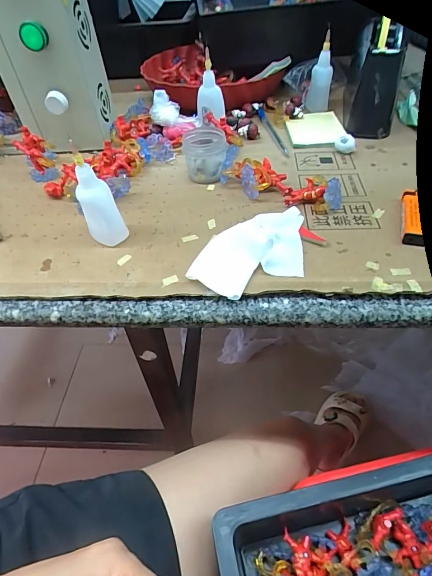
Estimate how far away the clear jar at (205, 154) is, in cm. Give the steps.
Edges: (204, 125), (204, 184)
Actual size ≈ 7.1 cm
Size in pixels = 184 − 125 = 59 px
Focal length ≈ 350 px
Depth = focal length × actual size / size in pixels = 350 × 7.1 / 59 = 42.1 cm
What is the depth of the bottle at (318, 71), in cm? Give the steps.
Edges: (329, 26), (317, 113)
Actual size ≈ 12.7 cm
Size in pixels = √((329 − 317)² + (113 − 26)²) = 88 px
Depth = focal length × actual size / size in pixels = 350 × 12.7 / 88 = 50.5 cm
